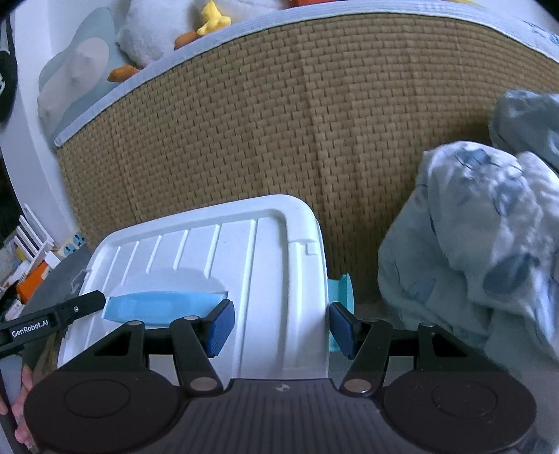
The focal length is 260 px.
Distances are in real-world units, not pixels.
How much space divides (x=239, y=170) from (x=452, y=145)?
280mm

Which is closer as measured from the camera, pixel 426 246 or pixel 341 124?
pixel 426 246

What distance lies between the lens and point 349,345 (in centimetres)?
9.8

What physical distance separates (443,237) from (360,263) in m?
0.201

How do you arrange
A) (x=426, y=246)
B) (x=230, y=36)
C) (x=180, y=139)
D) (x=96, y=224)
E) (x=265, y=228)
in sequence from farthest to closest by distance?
(x=96, y=224) > (x=180, y=139) > (x=230, y=36) > (x=426, y=246) > (x=265, y=228)

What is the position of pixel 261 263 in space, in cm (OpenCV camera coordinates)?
(-1.2, 0.9, 16.9)

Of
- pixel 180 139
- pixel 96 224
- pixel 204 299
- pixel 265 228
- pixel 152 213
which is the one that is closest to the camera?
pixel 204 299

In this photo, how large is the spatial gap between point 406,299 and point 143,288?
267mm

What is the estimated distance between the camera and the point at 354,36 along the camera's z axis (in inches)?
9.69

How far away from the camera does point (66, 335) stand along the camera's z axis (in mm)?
172

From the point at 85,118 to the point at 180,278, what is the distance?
0.421m

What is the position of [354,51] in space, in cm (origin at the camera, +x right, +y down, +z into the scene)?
(9.8, -25.7, 25.8)

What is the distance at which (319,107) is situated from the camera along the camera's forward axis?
30.5 centimetres

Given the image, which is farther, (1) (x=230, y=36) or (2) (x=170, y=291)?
(1) (x=230, y=36)

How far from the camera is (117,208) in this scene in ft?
1.396

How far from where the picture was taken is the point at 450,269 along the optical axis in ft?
0.707

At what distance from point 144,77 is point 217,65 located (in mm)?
125

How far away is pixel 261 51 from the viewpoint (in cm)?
27.4

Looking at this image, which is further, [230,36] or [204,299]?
[230,36]

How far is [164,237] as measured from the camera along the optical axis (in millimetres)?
215

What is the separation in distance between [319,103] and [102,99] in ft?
1.211

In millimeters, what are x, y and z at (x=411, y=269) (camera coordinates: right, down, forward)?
(140, 22, 251)

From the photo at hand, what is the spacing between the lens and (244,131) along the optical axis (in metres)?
0.335
